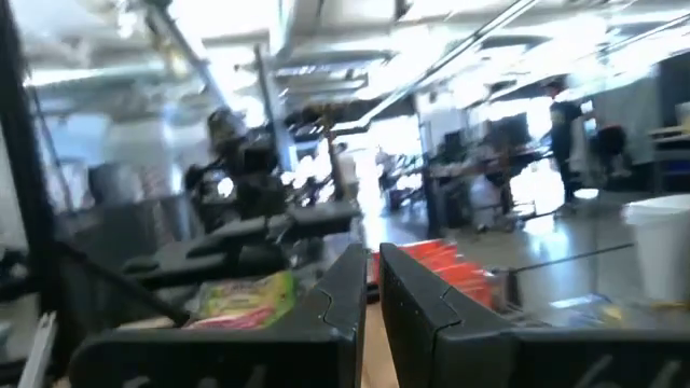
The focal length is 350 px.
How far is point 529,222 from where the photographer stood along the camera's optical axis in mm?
4100

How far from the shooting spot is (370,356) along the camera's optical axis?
516 millimetres

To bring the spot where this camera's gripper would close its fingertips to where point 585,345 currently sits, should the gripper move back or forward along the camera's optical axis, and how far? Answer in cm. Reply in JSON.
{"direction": "back", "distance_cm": 7.4}

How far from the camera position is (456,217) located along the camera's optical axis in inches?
172.97

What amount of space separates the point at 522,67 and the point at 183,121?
4.06 metres

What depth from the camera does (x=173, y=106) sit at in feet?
11.74

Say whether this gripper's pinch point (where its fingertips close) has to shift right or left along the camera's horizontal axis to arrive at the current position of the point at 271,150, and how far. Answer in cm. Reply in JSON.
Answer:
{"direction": "left", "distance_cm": 12.9}

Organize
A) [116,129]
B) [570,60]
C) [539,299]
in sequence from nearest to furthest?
[539,299] < [116,129] < [570,60]

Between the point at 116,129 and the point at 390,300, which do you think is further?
the point at 116,129

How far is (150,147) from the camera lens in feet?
11.59

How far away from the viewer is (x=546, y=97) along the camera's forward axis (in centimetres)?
420.8

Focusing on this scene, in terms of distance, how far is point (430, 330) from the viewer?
0.07 m

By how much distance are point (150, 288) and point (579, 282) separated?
2618mm

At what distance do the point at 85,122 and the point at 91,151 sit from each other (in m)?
0.29

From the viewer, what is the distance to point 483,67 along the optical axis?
4483 millimetres

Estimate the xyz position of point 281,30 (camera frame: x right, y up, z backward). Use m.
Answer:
(-0.676, 1.847, -3.864)

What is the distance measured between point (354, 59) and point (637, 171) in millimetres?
3459

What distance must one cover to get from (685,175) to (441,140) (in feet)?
8.01

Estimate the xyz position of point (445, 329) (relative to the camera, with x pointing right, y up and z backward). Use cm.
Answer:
(1.8, -2.3, -6.0)

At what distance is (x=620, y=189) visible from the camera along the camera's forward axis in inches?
151.20

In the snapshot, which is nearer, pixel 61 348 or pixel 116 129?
pixel 61 348

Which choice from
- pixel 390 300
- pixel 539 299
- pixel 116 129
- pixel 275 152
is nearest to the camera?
pixel 390 300

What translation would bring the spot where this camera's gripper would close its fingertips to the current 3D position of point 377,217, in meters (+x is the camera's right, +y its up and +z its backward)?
(0.468, -0.263, -4.634)

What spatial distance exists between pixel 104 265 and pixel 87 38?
3690mm

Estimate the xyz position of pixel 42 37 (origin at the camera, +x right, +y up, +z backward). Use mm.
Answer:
(-2761, 1468, -3179)

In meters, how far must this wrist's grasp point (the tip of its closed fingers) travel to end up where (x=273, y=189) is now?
0.42

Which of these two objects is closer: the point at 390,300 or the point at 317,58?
the point at 390,300
